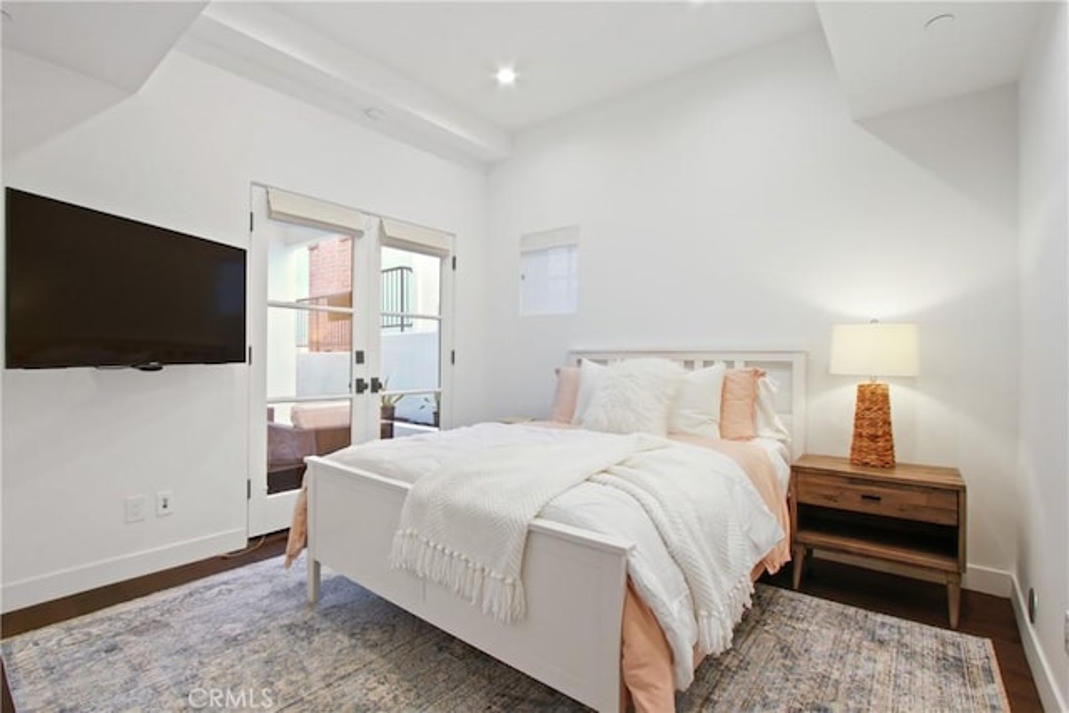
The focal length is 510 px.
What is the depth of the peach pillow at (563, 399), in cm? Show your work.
Endpoints: (568, 366), (562, 424)
Physical size ≈ 39.9 cm
Apparent size = √((568 − 562)² + (424 − 366)²) = 58 px
Distance from the camera = focal length × physical size ÷ apparent size = 510 × 39.9 ÷ 58 = 350.8 cm
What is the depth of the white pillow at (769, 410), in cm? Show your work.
Endpoints: (766, 374), (784, 443)
Physical size ≈ 40.6 cm
Apparent size = √((784 − 766)² + (443 − 374)²) = 71 px
Distance from the camera = focal length × physical size ÷ apparent size = 510 × 40.6 ÷ 71 = 291.6 cm
